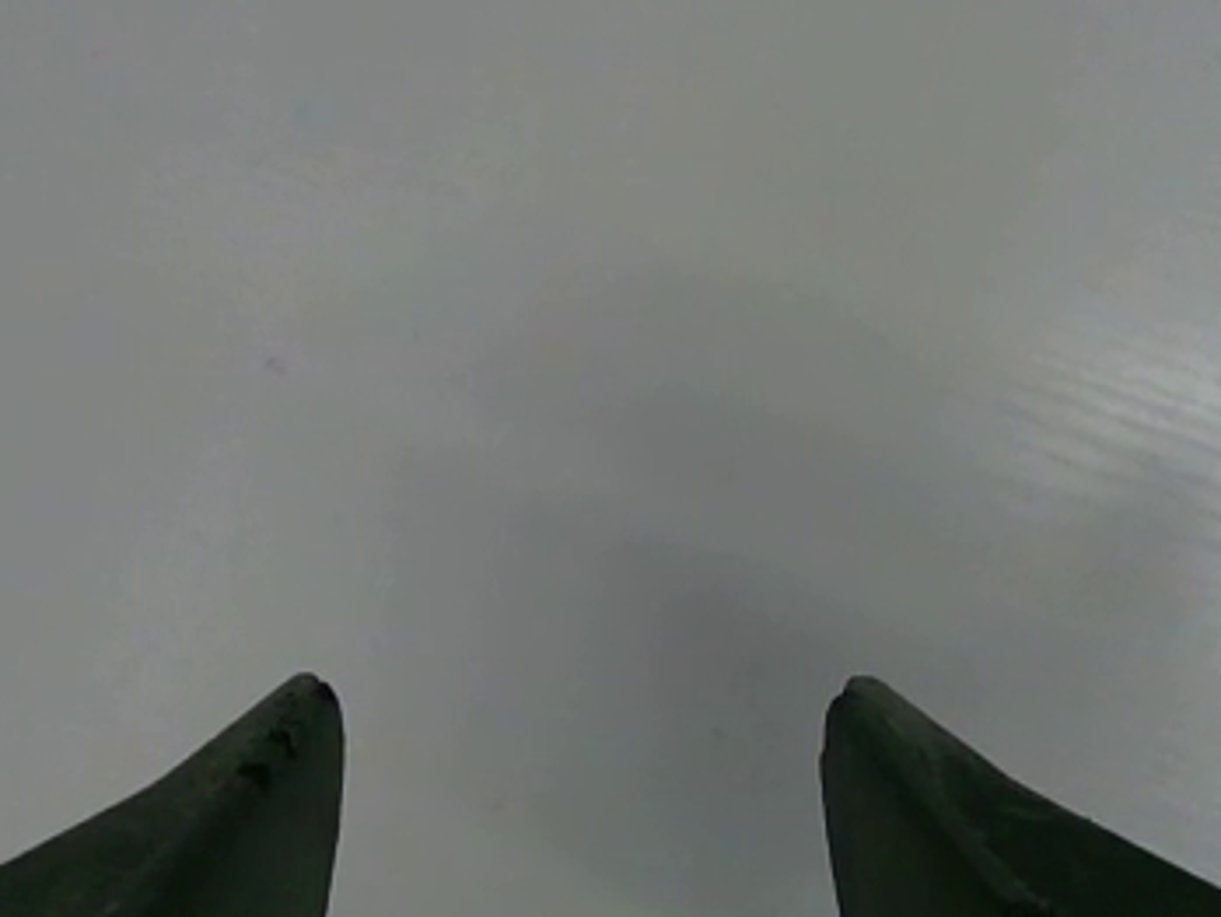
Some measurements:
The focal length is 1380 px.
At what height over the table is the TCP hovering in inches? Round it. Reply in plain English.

I'd estimate 7 inches.

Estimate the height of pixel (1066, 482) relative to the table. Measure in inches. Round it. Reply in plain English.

Its height is 0 inches.

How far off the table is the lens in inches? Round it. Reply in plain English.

It's 12 inches up.

